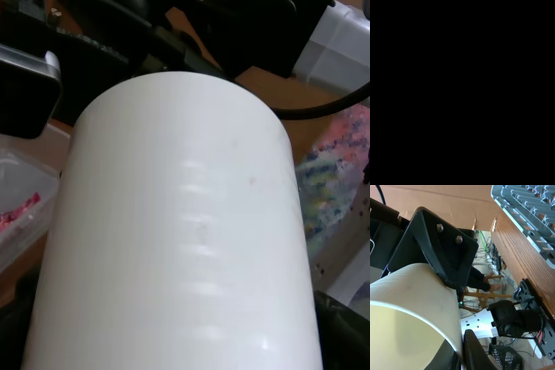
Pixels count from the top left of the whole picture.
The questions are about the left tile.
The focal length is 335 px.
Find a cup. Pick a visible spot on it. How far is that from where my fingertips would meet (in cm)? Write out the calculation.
Where the fingertips would meet: pixel (176, 304), depth ~ 9.5 cm
Cup: pixel (179, 206), depth ~ 7.0 cm
Ahead = object depth - fingertip depth = 7.0 - 9.5 = -2.5 cm
Right of the fingertips ~ 0.1 cm
Down from the fingertips ~ -3.0 cm
Distance = sqrt(ahead**2 + right**2 + down**2) = sqrt((-2.5)**2 + 0.1**2 + (-3.0)**2) = 3.9 cm
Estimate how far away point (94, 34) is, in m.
0.20
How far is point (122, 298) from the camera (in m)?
0.06
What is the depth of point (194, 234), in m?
0.07
